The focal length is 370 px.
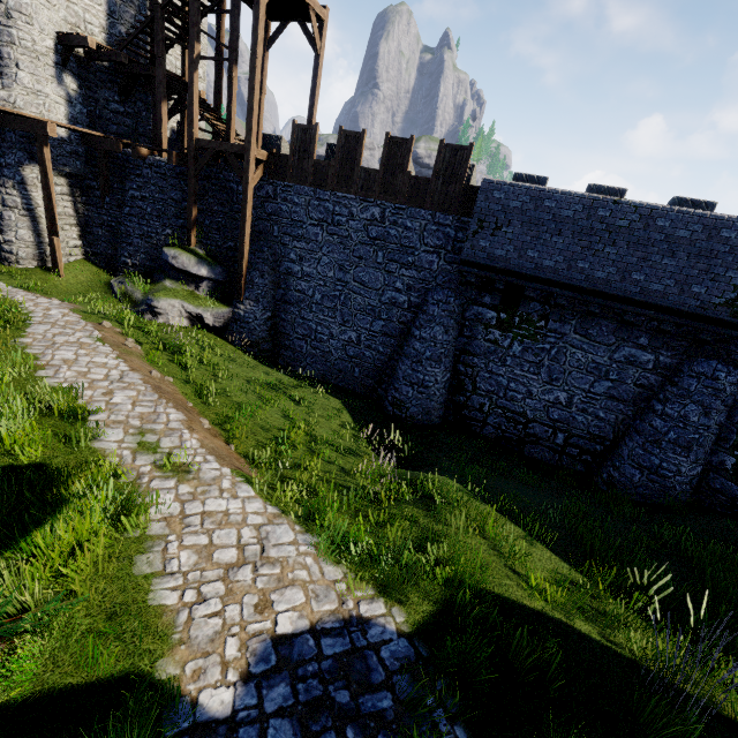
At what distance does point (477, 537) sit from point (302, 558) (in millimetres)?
3418

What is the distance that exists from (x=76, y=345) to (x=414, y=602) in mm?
10537

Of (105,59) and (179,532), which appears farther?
(105,59)

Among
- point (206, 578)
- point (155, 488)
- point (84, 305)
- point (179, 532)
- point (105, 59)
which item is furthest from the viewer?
point (105, 59)

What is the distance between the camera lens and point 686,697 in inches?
185

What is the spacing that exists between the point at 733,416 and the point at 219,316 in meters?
18.5

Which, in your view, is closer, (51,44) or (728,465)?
(728,465)

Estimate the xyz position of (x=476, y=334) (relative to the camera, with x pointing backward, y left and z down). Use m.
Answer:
(-13.80, -4.03, -1.27)

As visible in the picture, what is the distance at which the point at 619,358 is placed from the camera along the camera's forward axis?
39.7 feet

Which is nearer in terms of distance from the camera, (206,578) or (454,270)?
(206,578)

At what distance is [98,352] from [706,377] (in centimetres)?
1705

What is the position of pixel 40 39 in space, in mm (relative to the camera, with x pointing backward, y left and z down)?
(-14891, 13239, -13285)

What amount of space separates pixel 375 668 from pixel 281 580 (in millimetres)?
1582

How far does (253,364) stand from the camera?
50.1 feet

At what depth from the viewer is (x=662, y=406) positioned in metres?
11.3

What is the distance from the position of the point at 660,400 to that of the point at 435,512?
29.4ft

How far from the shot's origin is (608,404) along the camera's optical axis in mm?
12609

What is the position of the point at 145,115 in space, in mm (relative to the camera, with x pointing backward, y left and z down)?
(-19688, 11905, -13504)

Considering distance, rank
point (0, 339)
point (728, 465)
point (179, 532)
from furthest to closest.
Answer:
point (728, 465), point (0, 339), point (179, 532)

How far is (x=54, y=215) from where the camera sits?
15477 millimetres

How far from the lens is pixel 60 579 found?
14.5ft

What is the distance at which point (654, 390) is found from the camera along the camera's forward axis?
11945 mm

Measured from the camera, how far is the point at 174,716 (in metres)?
3.50
